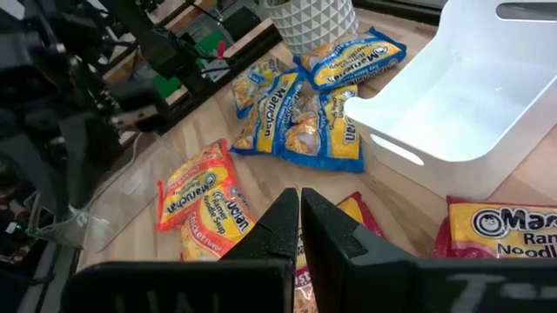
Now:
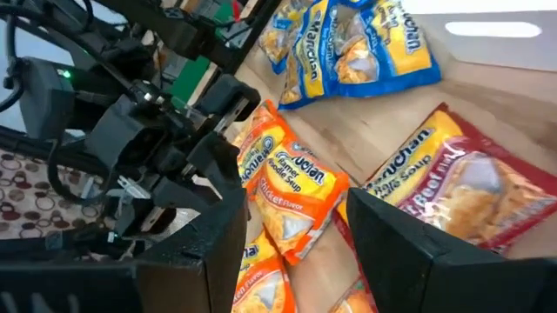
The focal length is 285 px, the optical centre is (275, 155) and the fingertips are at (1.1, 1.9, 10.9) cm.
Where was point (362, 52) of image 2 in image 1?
[311, 128]
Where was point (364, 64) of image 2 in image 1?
[309, 139]
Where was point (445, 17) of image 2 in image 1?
[370, 129]
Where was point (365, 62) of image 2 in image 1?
[311, 137]
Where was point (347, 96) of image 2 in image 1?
[289, 161]
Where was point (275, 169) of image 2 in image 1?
[207, 207]
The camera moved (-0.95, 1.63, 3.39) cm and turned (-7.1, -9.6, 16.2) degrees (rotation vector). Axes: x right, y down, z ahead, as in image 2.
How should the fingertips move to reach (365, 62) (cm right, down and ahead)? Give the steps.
In image 1: (311, 137)
Lens distortion: small, but the parallax is too slight for a reliable depth
Depth by eye ≈ 30.5 cm
Right of the camera ≈ 9.7 cm
Down from the camera ≈ -10.1 cm
Offset = (right, down, depth) - fingertips = (9.7, -10.1, 30.5) - (1.1, 1.9, 10.9) = (8.6, -12.0, 19.6) cm
Between the fingers? no
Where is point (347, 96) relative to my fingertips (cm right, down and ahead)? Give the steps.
In image 1: (289, 161)
Lens distortion: small
Corrected for the turn = (289, 161) rotated by (7.1, 9.6, -16.2) degrees = (333, 115)
Disparity in y = 115 - 96 = 19 px
Pixels from centre = 115 - 155 = -40 px
Depth = (focal length * move down - pixels from centre * move ahead) / disparity = (285 * 1.63 - (-40) * 3.39) / 19 = (464.55 - (-135.6)) / 19 = 600.15 / 19 = 31.6 cm
Right of the camera = (x - centre x) * depth / focal length = (347 - 275) * 31.6 / 285 = 8.0 cm
Down from the camera = (y - centre y) * depth / focal length = (96 - 155) * 31.6 / 285 = -6.5 cm
Offset = (right, down, depth) - fingertips = (8.0, -6.5, 31.6) - (1.1, 1.9, 10.9) = (6.9, -8.4, 20.7) cm
Between the fingers? no
